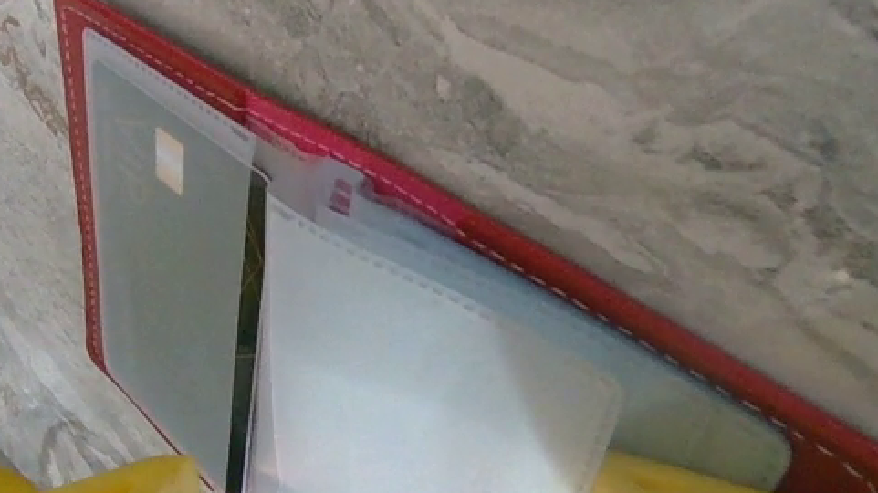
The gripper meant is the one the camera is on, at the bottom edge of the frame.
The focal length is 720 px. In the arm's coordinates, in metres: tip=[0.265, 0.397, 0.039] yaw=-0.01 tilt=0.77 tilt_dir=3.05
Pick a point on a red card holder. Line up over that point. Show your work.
Red card holder: at (842, 470)
Spot straight below the gripper: (420, 457)
Gap right in the image ~ 0.045 m
Gap up in the image ~ 0.014 m
Image right, in the arm's axes = (cos(yaw), sin(yaw)) = (cos(-0.01), sin(-0.01)) = (1.000, -0.010)
Image up, in the arm's axes = (-sin(yaw), cos(yaw)) = (0.010, 1.000)
Move = gap right * image right + gap up * image up = 0.045 * (1.000, -0.010) + 0.014 * (0.010, 1.000) = (0.045, 0.014) m
Goal = tip + move = (0.265, 0.397) + (0.045, 0.014) = (0.310, 0.411) m
Length of the move = sqrt(0.045**2 + 0.014**2) = 0.047 m
Already lined up (within 0.02 m)? 0.047 >= 0.02, so no
